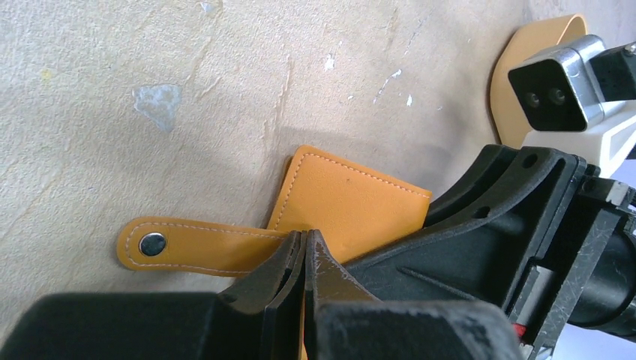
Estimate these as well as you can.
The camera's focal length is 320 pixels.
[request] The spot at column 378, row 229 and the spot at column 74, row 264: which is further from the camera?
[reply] It's the spot at column 378, row 229.
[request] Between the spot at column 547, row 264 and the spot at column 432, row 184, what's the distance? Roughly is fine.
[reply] Somewhere around 116 millimeters.
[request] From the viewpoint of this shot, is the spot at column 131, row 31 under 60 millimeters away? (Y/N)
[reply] N.
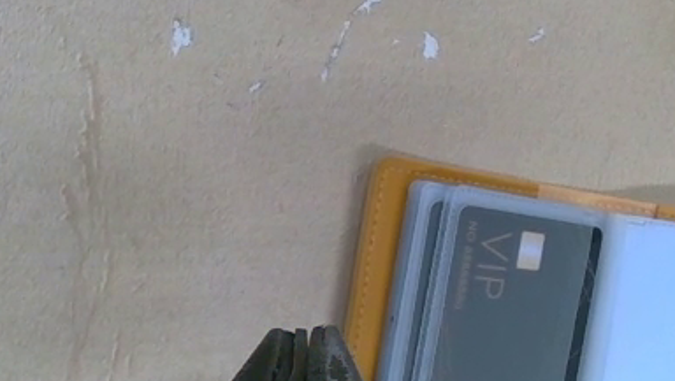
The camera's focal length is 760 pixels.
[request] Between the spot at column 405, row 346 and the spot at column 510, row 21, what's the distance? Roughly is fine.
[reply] Somewhere around 101 millimeters.
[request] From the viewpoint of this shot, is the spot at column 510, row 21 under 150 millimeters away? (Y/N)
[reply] N.
